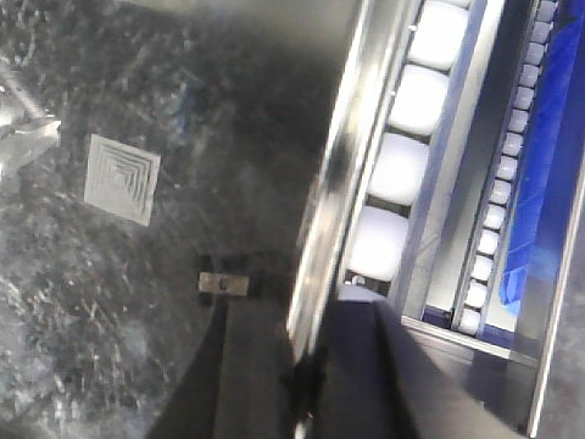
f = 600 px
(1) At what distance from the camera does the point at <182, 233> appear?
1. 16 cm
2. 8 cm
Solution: 1. 16 cm
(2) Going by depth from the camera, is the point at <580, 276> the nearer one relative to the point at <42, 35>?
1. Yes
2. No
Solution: 2. No
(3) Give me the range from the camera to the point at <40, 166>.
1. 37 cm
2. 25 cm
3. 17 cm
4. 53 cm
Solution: 3. 17 cm
